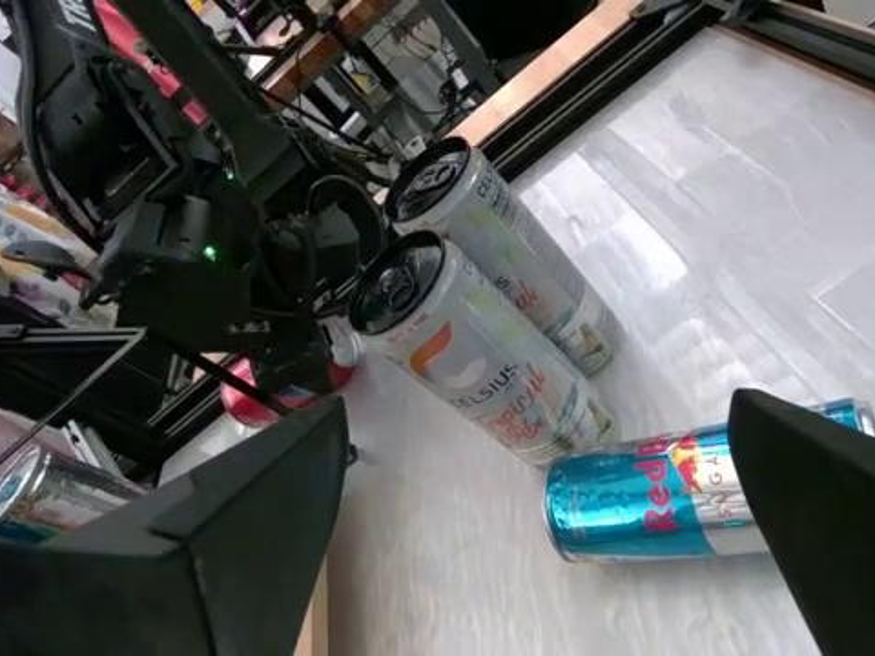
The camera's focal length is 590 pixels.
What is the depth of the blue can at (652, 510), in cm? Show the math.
Physical size ≈ 4.8 cm
Edge pixels: (644, 440), (658, 557)
Apparent size = √((658 − 644)² + (557 − 440)²) = 118 px
Distance = focal length × physical size ÷ apparent size = 590 × 4.8 ÷ 118 = 24.0 cm
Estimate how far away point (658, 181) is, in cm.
43.2
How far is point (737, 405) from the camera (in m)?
0.11
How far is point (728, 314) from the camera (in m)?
0.33
